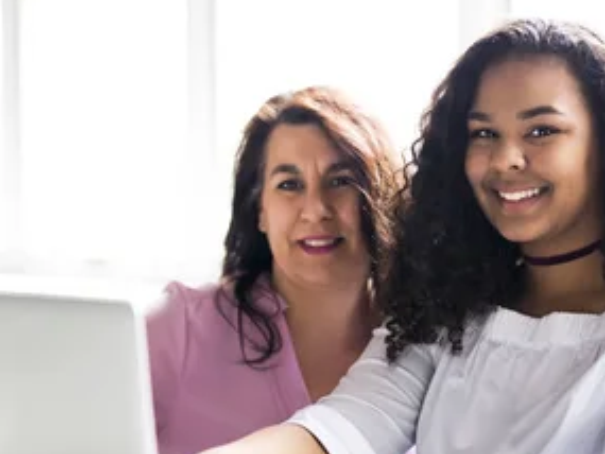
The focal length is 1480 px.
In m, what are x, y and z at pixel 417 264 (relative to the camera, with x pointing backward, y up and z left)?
(-2.10, -0.05, -0.16)

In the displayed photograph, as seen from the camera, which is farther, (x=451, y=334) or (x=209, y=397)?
(x=209, y=397)

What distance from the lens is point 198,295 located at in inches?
100

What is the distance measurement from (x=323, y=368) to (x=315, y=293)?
0.41ft

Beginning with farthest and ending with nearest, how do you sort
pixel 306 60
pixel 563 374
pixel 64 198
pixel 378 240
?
pixel 64 198, pixel 306 60, pixel 378 240, pixel 563 374

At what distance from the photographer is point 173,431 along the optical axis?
246cm

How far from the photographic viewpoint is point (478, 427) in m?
1.96

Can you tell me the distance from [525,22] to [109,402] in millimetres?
979

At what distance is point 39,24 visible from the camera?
4667mm

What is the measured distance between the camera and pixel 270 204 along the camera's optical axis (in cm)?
244

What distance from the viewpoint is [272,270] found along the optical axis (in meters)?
2.56

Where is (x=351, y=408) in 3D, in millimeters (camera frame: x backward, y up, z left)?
(-2011, -247, -66)

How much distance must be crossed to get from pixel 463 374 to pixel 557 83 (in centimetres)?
41

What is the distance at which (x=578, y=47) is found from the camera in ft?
6.49

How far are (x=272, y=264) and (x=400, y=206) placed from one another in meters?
0.40

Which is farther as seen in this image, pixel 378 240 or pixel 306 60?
pixel 306 60

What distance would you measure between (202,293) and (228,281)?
0.05m

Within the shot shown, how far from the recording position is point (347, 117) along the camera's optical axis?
2.43 metres

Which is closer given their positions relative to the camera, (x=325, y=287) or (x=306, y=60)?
(x=325, y=287)

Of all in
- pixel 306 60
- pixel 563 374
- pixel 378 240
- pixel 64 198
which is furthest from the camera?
pixel 64 198

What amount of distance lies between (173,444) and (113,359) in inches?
47.3

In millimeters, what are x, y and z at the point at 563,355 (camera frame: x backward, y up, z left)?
(-1923, -167, -340)

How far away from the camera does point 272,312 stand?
246 cm
